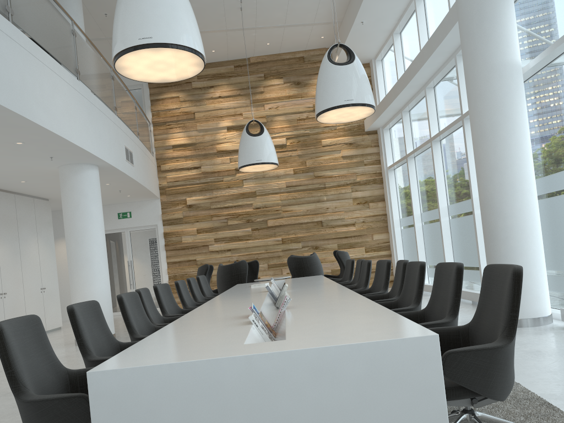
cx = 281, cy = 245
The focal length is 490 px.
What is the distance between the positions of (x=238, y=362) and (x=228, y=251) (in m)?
11.4

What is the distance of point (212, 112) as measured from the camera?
13.5 meters

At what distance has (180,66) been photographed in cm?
476

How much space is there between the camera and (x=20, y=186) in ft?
32.3

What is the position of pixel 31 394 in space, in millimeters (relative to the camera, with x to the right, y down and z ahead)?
(-1147, 680, 2232)

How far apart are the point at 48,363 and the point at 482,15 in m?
5.97

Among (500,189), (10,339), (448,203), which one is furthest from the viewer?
(448,203)

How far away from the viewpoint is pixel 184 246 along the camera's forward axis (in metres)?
13.4

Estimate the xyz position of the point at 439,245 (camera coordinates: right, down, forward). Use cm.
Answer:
(337, 1, 1045)

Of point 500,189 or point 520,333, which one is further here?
point 500,189

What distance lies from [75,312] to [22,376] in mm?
920

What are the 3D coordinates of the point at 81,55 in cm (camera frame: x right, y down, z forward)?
(-326, -309, 795)

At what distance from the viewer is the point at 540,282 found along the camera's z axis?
5780mm

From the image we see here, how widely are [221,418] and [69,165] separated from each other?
7.42 metres

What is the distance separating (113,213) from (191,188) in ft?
7.56

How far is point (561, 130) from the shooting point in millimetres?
5816

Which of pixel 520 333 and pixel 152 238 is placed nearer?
pixel 520 333

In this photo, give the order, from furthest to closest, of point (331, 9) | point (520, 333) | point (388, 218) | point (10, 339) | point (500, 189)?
1. point (388, 218)
2. point (331, 9)
3. point (500, 189)
4. point (520, 333)
5. point (10, 339)

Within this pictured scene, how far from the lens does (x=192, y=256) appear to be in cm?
1345

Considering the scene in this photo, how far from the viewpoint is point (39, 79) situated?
20.5 ft

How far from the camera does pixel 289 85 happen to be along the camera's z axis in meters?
13.4

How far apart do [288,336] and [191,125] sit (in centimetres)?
1199

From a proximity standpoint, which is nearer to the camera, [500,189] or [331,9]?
[500,189]
